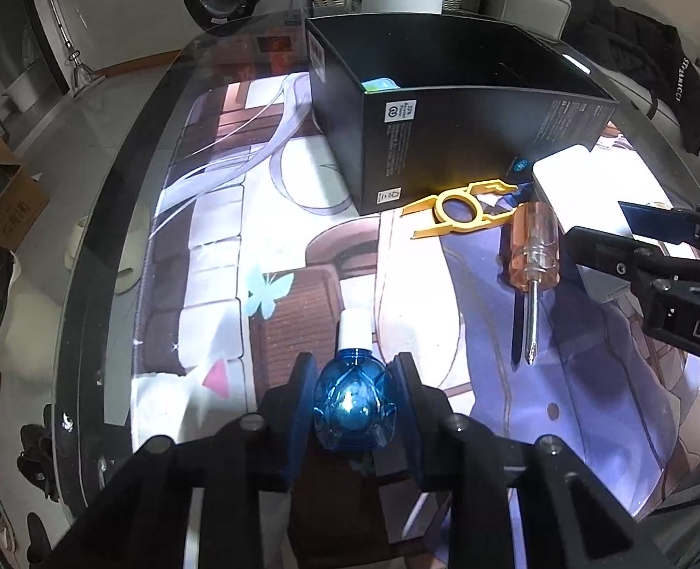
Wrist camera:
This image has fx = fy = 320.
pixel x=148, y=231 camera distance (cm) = 16.4
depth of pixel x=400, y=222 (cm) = 16.4
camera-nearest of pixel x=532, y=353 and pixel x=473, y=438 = pixel x=473, y=438
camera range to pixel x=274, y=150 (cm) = 19.1
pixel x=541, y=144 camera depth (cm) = 14.8
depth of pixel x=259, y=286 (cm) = 14.8
